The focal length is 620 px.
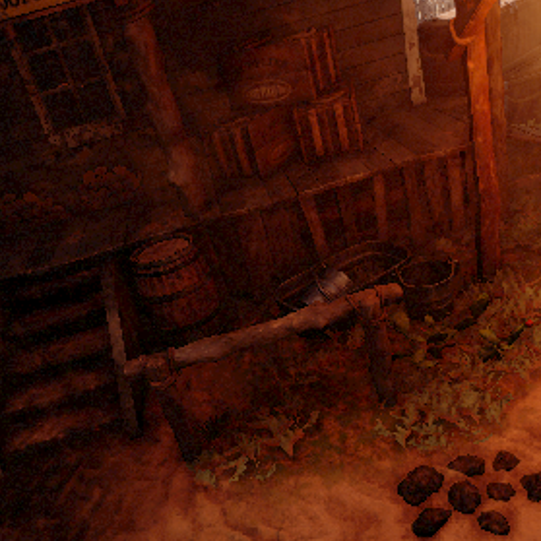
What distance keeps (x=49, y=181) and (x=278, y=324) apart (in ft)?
15.1

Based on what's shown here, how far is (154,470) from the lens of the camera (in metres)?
4.55

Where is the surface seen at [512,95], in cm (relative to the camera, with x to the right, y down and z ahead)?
(343, -241, 900)

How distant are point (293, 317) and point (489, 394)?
149cm

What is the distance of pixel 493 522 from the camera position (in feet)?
11.0

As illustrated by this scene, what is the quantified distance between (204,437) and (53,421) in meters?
1.40

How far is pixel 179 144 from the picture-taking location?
19.4 ft

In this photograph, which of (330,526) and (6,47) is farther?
(6,47)

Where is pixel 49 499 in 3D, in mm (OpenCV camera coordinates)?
(-1668, 1743, 4556)

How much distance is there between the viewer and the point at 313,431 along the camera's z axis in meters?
4.49

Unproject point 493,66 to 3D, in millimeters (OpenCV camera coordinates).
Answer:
(2114, -1891, 6065)

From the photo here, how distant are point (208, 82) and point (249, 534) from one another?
5.39 meters

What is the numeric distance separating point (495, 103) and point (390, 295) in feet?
9.70

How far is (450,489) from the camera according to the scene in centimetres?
363

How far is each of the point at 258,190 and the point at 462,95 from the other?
3664mm

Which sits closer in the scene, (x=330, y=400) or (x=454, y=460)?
(x=454, y=460)

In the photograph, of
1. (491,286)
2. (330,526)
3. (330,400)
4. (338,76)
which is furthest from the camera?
(338,76)

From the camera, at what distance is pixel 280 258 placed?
6466mm

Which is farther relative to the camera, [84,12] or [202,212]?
[84,12]

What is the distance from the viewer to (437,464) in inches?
155

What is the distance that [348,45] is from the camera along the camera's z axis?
7.60 metres

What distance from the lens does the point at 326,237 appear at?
675 centimetres

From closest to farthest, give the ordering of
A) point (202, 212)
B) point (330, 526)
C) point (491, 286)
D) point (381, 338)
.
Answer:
point (330, 526)
point (381, 338)
point (491, 286)
point (202, 212)
